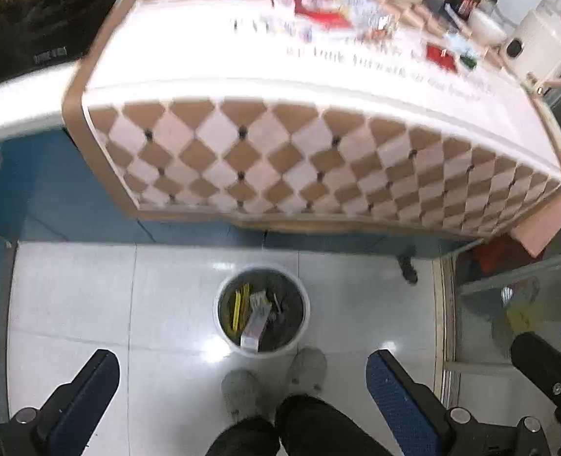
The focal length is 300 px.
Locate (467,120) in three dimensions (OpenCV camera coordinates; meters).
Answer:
(0.282, -0.167, 0.365)

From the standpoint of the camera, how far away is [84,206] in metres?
0.602

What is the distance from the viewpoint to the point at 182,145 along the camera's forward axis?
37.1 cm

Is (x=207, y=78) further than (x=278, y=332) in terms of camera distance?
No

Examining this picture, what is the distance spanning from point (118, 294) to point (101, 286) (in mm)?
80

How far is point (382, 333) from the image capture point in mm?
1025

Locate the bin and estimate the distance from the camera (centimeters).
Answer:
[262,308], 85.1 centimeters

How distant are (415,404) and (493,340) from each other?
1101 millimetres

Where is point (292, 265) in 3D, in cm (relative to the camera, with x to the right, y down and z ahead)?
(4.3, 13.1, 105.7)

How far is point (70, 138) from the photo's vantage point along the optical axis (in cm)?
34.7

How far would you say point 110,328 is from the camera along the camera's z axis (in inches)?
34.91

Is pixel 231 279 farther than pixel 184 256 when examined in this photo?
No

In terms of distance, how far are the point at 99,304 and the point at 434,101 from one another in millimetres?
1117

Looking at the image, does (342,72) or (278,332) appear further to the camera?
(278,332)

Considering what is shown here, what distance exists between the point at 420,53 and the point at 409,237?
1.807 ft

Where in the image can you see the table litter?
[310,5]

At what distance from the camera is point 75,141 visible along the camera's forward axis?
33.5 cm

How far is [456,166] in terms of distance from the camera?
41.3 cm

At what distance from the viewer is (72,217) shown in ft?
2.196
